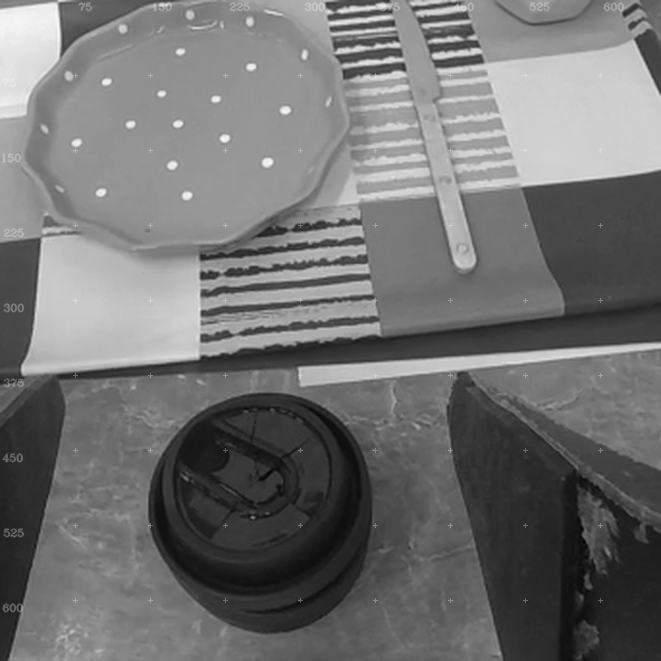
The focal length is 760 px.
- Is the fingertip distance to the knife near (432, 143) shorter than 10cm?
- No.
